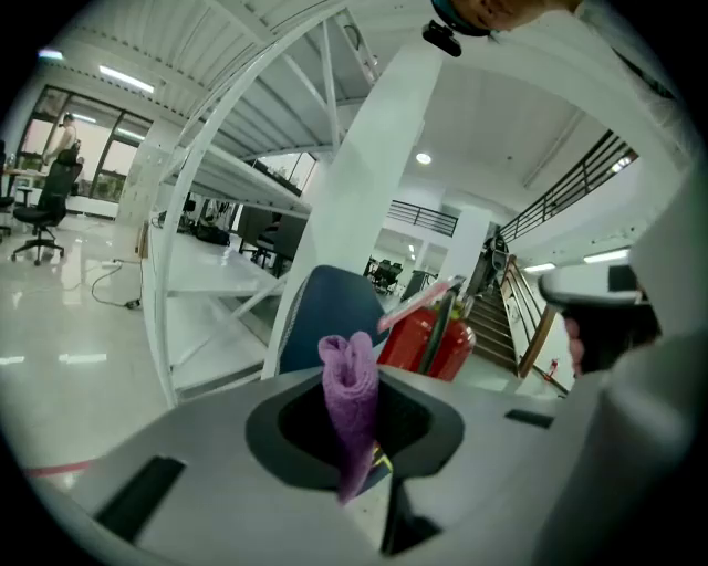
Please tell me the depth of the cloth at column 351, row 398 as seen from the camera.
The cloth at column 351, row 398 sits about 7.6 cm away.
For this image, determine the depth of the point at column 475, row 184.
Looks like 430.4 cm.
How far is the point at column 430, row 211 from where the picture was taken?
Roughly 523.3 cm from the viewpoint.
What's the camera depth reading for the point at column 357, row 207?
Depth: 55.7 cm.
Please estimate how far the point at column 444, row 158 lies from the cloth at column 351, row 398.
About 648.6 cm, straight-line.
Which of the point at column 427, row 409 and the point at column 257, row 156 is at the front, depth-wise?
The closer one is the point at column 427, row 409.
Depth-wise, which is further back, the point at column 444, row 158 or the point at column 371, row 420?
Probably the point at column 444, row 158.
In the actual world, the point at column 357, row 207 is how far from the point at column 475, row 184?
My estimate is 629.5 cm.
